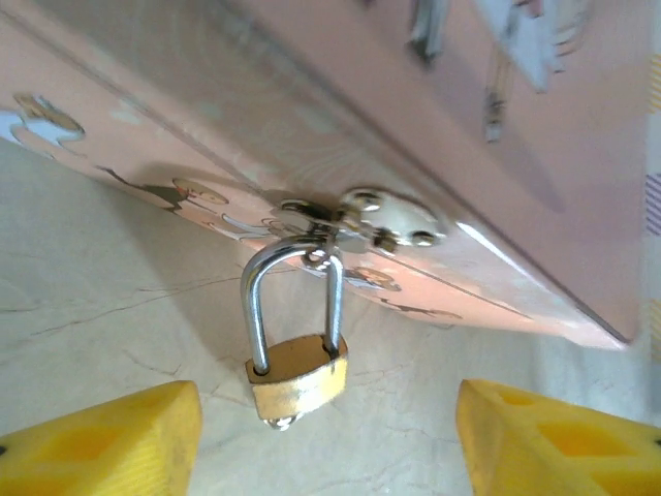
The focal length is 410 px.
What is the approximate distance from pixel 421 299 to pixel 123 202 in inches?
3.88

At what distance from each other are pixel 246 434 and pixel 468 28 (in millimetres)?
130

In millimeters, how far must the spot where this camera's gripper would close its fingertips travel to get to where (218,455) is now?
57

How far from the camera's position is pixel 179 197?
103 mm

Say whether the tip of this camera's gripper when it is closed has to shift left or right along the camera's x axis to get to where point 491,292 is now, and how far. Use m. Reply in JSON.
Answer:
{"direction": "right", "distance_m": 0.043}

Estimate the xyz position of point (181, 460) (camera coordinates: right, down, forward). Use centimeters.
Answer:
(-2.9, 4.3, 8.2)

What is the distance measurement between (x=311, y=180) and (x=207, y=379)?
8.5cm

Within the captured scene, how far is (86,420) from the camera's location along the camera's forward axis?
2.82 inches

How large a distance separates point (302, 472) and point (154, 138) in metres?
0.129

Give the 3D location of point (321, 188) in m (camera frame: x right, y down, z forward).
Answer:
(0.000, -0.011, 0.071)

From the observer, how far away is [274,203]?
84mm

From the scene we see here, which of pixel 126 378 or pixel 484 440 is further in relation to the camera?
pixel 126 378

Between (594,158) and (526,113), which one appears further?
(594,158)

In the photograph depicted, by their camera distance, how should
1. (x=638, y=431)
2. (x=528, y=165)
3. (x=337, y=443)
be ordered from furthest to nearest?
(x=337, y=443), (x=528, y=165), (x=638, y=431)

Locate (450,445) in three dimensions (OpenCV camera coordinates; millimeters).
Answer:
(66, 102, 210)

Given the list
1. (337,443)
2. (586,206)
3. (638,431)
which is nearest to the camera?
(638,431)

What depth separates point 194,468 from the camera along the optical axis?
4.82 inches

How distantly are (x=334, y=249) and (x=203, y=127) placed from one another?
38 mm

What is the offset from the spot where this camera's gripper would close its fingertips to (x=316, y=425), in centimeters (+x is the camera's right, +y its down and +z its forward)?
(-0.4, 3.2, 6.1)

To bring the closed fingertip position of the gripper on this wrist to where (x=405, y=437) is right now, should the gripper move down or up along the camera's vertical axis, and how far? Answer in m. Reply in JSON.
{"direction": "down", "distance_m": 0.052}

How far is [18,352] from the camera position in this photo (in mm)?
96

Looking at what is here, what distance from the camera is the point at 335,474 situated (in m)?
0.158

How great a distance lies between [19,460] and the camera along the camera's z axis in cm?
6.0

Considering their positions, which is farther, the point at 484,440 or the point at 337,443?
the point at 337,443

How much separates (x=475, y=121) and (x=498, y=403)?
5.3 cm

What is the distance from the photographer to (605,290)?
117 mm

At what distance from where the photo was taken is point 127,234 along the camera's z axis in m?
0.113
